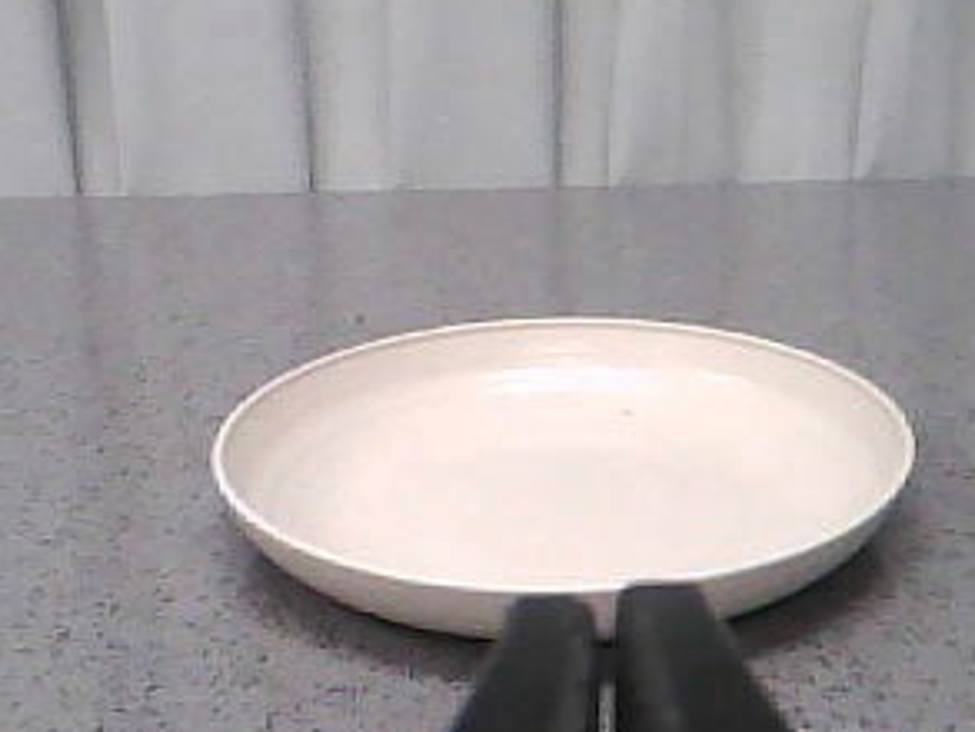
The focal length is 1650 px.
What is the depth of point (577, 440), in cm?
50.7
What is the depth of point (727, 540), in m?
0.440
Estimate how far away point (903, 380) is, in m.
0.579
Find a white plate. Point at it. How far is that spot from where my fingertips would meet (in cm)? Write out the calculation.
Where the fingertips would meet: pixel (599, 702), depth ~ 12.0 cm
White plate: pixel (430, 474), depth ~ 48.1 cm
Ahead = object depth - fingertip depth = 48.1 - 12.0 = 36.1 cm
Right of the fingertips ~ -4.8 cm
Down from the fingertips ~ 2.4 cm
Distance = sqrt(ahead**2 + right**2 + down**2) = sqrt(36.1**2 + (-4.8)**2 + 2.4**2) = 36.5 cm
